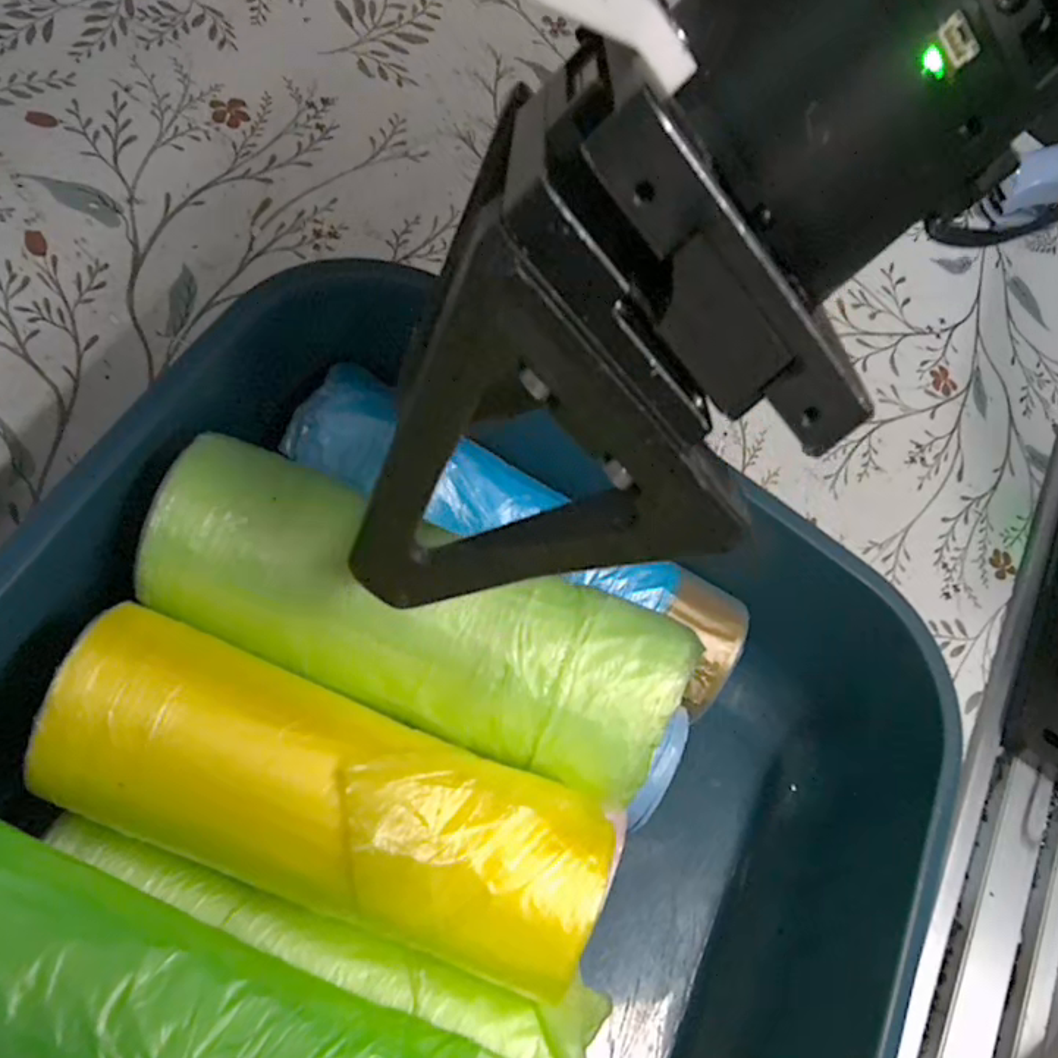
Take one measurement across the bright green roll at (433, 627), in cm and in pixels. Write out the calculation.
Physical span ≈ 13.0 cm
Edge pixels: (152, 509), (664, 725)
Apparent span = √((664 - 152)² + (725 - 509)²) = 556 px
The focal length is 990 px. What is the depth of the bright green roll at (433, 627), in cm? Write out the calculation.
Distance from the camera = focal length × physical span / apparent span = 990 × 13.0 / 556 = 23.1 cm
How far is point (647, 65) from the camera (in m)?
0.16
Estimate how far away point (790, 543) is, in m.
0.32
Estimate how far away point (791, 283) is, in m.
0.17
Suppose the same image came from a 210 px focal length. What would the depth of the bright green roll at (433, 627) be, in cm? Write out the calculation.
Distance from the camera = focal length × physical span / apparent span = 210 × 13.0 / 556 = 4.9 cm
